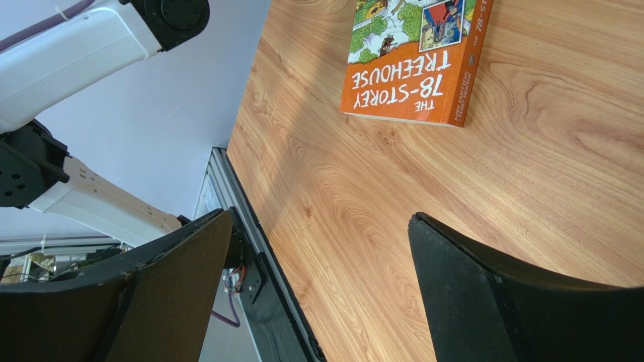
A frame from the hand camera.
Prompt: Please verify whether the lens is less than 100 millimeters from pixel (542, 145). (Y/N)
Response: N

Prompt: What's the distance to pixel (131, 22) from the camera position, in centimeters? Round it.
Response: Approx. 31 centimeters

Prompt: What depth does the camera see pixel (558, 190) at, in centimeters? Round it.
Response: Approx. 22 centimeters

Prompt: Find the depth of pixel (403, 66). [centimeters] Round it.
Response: Approx. 29 centimeters

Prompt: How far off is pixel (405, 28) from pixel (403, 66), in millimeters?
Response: Approx. 35 millimeters

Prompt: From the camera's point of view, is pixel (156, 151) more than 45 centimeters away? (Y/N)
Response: Y

